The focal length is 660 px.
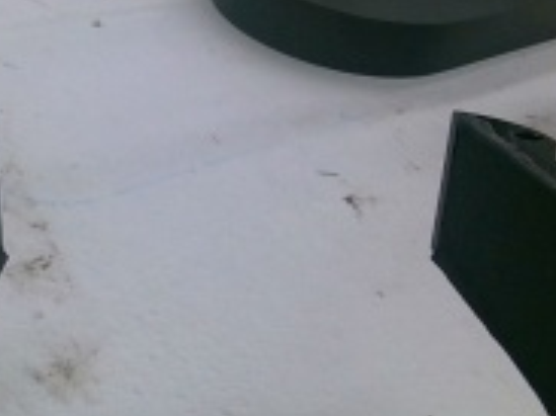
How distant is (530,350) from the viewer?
0.310 feet

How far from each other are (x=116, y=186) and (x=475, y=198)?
0.503 ft

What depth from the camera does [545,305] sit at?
9.0 cm

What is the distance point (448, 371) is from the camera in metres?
0.209

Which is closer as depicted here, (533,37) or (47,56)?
(47,56)

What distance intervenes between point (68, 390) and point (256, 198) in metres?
0.101

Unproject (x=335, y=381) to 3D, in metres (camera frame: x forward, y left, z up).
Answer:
(0.196, -0.015, -0.048)

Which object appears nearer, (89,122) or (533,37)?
(89,122)

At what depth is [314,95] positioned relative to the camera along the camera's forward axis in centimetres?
30.8

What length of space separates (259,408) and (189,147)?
11.1cm

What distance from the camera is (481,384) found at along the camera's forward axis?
0.684 feet

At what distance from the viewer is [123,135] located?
0.833 feet

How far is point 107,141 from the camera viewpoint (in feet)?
0.815

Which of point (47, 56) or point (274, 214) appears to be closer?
point (274, 214)

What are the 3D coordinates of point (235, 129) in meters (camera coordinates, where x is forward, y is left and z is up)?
(0.273, 0.018, 0.033)

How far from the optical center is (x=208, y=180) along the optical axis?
9.67 inches

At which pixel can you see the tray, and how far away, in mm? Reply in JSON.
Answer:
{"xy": [308, 10], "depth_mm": 311}

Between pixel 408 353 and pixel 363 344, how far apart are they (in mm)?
14
